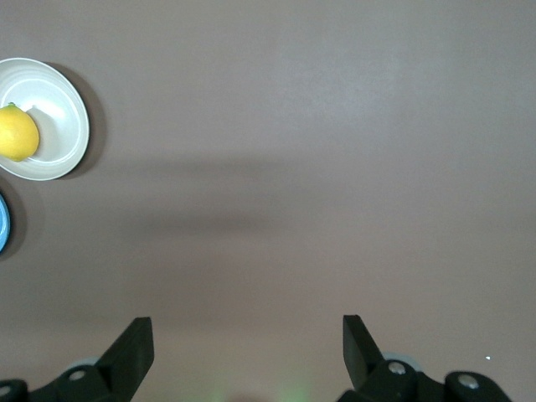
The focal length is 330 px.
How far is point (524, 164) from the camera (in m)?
0.54
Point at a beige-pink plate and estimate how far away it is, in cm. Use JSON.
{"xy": [62, 114], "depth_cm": 55.4}
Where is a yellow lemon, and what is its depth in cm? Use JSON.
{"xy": [17, 131], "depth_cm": 51.6}
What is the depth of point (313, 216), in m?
0.58
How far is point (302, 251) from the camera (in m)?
0.59
